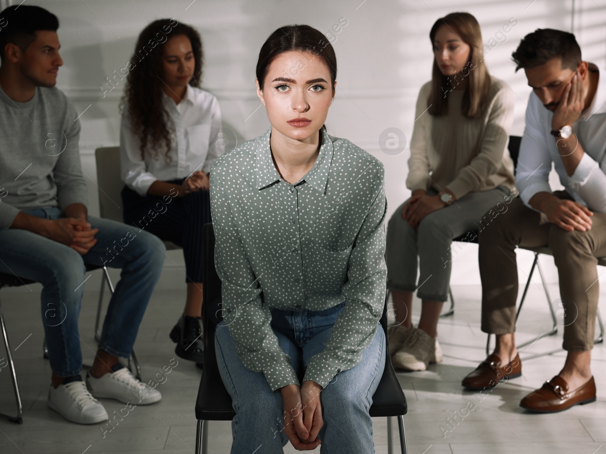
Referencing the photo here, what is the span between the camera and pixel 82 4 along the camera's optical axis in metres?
3.62

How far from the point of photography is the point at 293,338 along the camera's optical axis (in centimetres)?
152

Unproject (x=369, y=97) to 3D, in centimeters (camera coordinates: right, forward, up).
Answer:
(39, 379, 77)

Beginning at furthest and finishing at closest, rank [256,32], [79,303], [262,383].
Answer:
[256,32], [79,303], [262,383]

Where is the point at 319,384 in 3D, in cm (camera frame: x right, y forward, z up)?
(3, 134, -33)

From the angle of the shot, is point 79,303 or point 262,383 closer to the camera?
point 262,383

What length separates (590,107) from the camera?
7.57 ft

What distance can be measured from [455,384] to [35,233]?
1654 mm

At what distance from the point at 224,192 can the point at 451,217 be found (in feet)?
4.61

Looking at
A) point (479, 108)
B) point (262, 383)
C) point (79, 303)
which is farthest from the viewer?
point (479, 108)

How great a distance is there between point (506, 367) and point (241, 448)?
56.5 inches

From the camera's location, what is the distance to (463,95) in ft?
9.09

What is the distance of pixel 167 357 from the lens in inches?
109

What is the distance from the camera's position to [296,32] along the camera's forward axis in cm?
140

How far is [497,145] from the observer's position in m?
2.70

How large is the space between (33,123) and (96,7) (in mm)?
1493

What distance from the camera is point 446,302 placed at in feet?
11.4

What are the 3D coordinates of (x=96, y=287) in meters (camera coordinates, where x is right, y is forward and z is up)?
(-1.25, 3.90, -0.37)

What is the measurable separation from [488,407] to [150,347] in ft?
4.88

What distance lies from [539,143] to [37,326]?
2493mm

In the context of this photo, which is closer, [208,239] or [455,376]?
[208,239]

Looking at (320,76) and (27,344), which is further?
(27,344)

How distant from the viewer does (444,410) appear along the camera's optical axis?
7.29 feet
